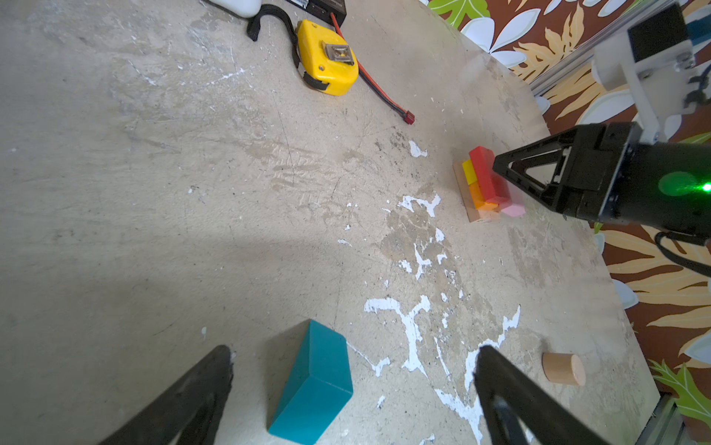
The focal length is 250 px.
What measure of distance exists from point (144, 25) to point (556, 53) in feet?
2.838

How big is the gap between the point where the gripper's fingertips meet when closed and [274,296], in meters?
0.081

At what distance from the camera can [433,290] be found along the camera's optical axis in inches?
9.25

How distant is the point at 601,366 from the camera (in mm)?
376

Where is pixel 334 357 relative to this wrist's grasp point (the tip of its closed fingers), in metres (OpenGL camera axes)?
(-0.011, -0.026, -0.055)

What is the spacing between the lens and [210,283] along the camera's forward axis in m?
0.142

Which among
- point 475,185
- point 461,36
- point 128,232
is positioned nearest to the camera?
point 128,232

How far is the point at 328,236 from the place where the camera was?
0.193 m

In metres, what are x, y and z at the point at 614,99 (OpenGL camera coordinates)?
(0.628, 0.270, -0.598)

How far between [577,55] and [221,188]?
901mm

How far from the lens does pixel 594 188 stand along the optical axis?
0.183 m

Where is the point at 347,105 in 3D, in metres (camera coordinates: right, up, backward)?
(-0.007, 0.109, -0.254)

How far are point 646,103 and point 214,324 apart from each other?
1.086 ft

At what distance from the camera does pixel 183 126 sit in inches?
6.35

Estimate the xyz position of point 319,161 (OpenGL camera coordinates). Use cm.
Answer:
(-2.9, 4.6, -21.1)

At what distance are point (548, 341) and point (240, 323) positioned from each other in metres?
0.367

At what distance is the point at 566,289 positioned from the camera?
1.286 ft

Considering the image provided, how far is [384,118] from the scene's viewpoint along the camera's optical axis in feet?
0.925

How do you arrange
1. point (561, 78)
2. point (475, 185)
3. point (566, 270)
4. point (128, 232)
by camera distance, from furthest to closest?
point (561, 78)
point (566, 270)
point (475, 185)
point (128, 232)

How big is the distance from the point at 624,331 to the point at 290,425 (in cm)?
65.7

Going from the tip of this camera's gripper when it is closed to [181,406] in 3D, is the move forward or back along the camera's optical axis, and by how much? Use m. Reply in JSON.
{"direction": "back", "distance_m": 0.028}

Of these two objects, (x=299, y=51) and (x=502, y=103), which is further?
(x=502, y=103)

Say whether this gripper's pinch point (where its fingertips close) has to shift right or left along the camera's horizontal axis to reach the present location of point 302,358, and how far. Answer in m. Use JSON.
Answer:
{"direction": "left", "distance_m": 0.029}

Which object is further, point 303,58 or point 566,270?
point 566,270

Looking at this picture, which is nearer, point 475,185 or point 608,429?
point 475,185

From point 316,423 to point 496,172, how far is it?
28.4 centimetres

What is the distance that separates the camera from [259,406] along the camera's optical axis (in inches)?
5.33
